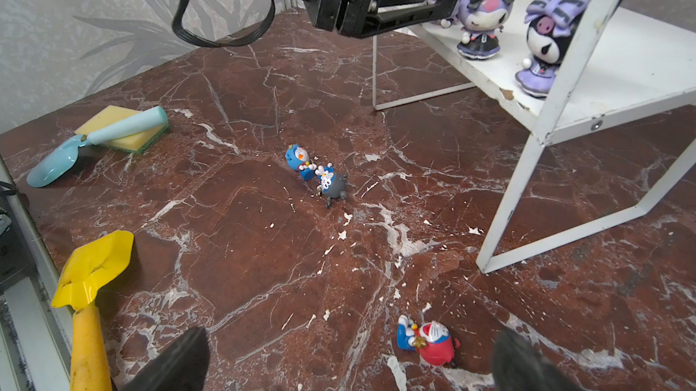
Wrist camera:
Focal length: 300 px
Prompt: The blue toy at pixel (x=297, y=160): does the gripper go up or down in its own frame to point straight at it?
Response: down

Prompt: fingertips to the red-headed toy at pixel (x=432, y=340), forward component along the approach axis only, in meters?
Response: 0.089 m

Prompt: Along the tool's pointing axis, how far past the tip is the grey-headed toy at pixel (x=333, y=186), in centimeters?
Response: 24.5 cm

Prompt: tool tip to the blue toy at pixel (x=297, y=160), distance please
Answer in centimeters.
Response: 30.7 cm

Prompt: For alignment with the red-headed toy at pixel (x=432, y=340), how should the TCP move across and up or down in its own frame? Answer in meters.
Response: right by 0.068 m and down by 0.126 m

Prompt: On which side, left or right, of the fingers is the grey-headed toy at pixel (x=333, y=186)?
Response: left

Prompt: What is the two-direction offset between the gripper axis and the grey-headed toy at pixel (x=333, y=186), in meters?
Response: left by 0.011 m and down by 0.088 m

